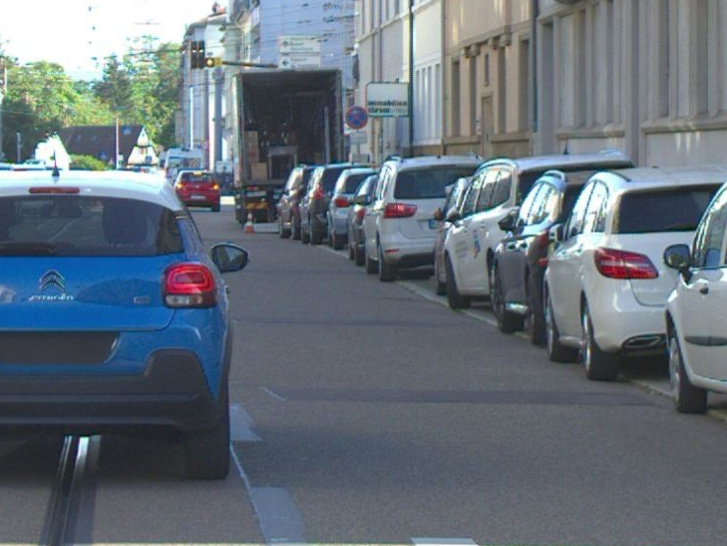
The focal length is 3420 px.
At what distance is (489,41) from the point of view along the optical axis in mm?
77557

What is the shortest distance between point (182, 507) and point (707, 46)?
1288 inches

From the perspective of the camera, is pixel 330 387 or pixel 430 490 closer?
pixel 430 490

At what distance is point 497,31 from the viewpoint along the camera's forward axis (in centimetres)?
7511

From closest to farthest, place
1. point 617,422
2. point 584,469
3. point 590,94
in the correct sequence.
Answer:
point 584,469 < point 617,422 < point 590,94

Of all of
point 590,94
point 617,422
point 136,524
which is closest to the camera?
point 136,524

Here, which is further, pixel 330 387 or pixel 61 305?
pixel 330 387

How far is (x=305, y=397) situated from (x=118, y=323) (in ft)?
21.0

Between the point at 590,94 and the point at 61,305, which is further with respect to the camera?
the point at 590,94

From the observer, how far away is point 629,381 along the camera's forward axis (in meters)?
24.3

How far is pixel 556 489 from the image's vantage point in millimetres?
15914

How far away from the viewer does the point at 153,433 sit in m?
16.2

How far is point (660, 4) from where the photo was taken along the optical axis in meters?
50.9

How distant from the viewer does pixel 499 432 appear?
62.7ft

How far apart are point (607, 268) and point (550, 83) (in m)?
40.7

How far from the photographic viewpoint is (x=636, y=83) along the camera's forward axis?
5370 centimetres

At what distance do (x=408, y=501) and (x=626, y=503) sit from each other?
975 millimetres

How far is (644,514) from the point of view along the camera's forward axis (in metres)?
14.8

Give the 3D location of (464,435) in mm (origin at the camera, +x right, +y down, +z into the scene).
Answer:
(552, 887, 18929)

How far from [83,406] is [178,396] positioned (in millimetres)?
430

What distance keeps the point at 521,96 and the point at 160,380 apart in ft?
188

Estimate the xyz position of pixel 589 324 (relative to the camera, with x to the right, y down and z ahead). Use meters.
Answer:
(1.83, 0.42, 27.76)

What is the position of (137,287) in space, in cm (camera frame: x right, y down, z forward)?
(-102, 7, 1546)
